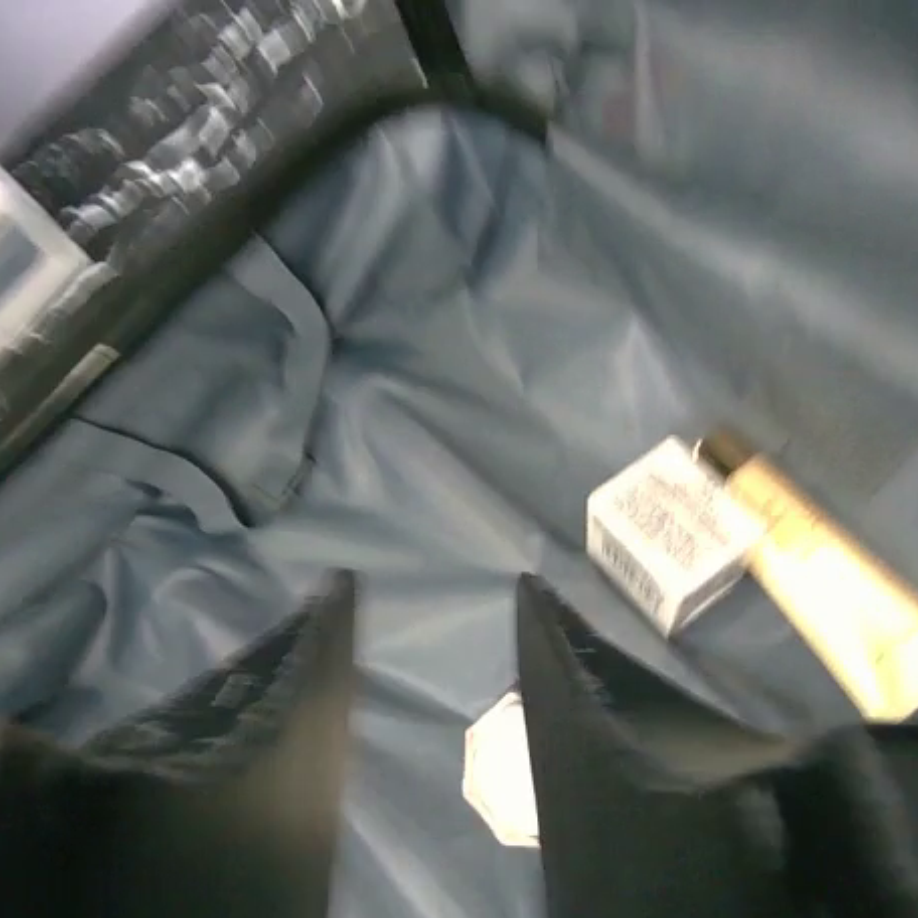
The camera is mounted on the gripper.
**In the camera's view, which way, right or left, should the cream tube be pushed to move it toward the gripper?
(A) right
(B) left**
(B)

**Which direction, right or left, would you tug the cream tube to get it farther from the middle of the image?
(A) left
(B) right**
(B)

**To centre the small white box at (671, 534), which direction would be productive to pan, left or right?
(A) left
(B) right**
(B)

